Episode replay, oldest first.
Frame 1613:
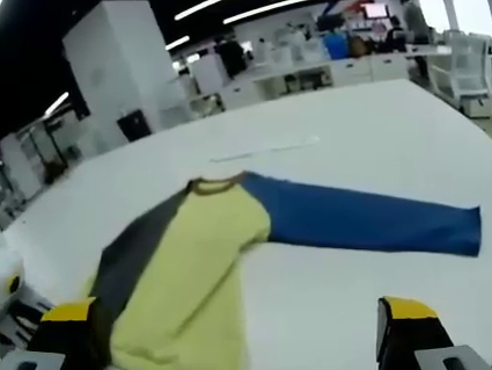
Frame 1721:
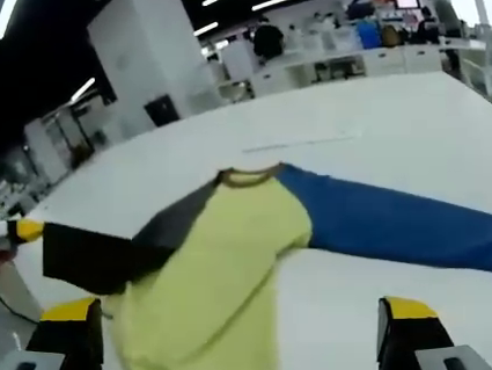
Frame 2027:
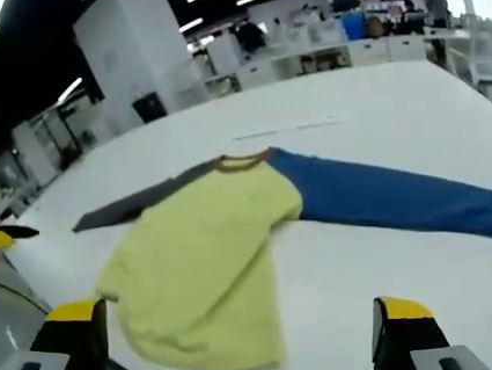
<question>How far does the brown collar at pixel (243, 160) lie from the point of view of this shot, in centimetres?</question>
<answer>It's about 53 cm away.</answer>
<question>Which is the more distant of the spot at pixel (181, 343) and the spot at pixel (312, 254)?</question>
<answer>My answer is the spot at pixel (312, 254).</answer>
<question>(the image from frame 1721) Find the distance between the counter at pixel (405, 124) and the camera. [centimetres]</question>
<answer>46 cm from the camera.</answer>
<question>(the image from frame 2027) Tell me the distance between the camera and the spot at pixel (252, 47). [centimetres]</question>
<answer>383 cm, roughly.</answer>
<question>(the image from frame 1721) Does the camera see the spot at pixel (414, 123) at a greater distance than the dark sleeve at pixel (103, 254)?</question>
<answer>Yes.</answer>
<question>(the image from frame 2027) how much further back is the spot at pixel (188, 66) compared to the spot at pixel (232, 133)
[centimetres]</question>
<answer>Around 189 cm, I think.</answer>
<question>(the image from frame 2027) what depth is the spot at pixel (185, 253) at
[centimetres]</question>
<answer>The depth is 34 cm.</answer>
